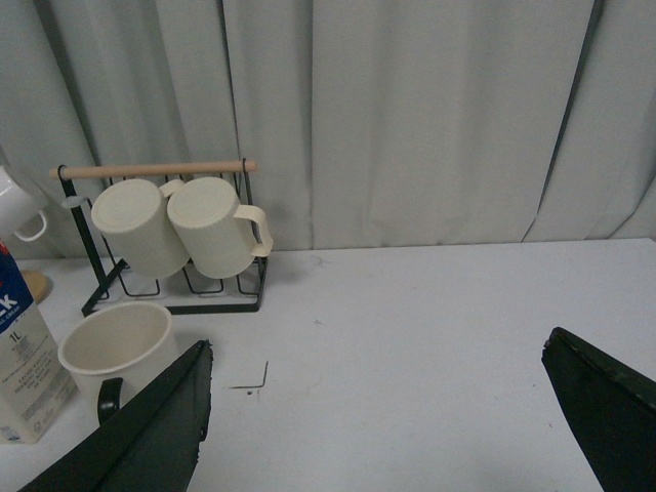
If the cup near <210, 220> and the milk near <35, 383> swapped places, which way would the cup near <210, 220> have to move across the image, left or right?
Options: left | right
left
Which half, bottom or top, does the cup near <210, 220> occupy after the frame is given a three-quarter turn anticlockwise?
Options: top | bottom
top
